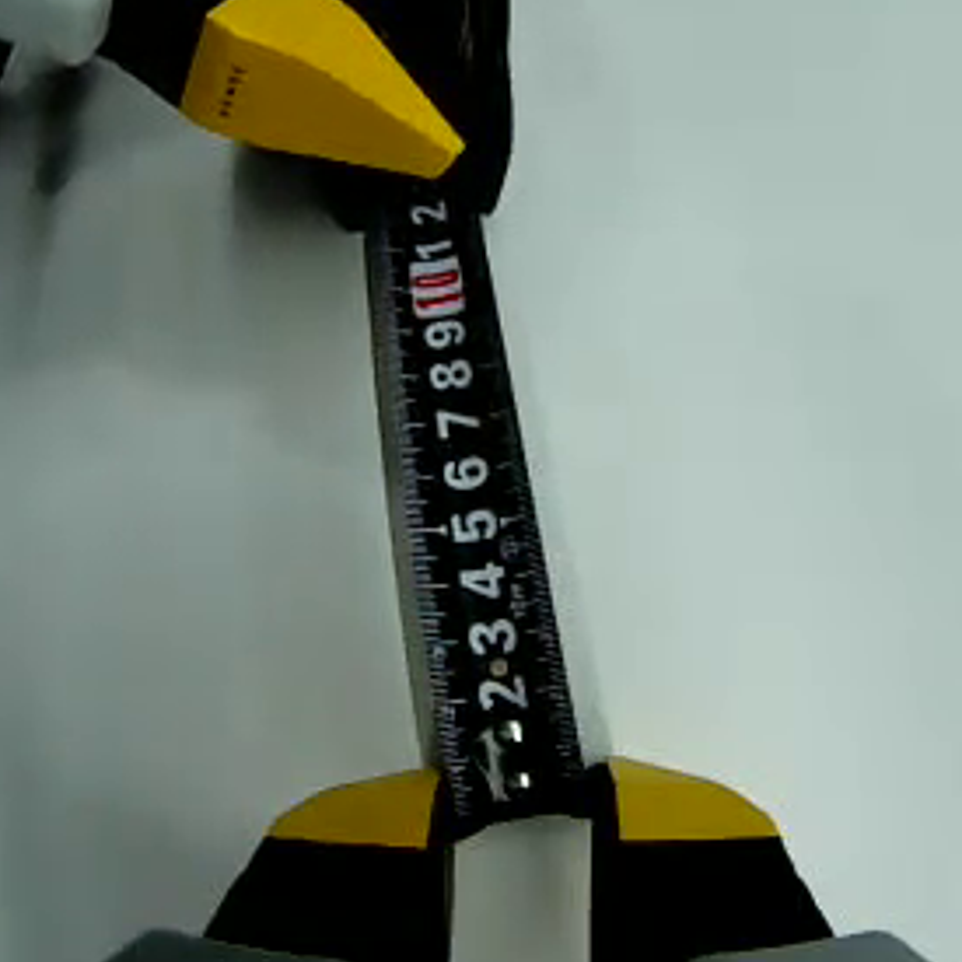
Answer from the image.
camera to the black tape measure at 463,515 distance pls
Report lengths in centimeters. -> The black tape measure at 463,515 sits about 11.9 centimeters away.
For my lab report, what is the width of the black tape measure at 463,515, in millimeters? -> 23 millimeters
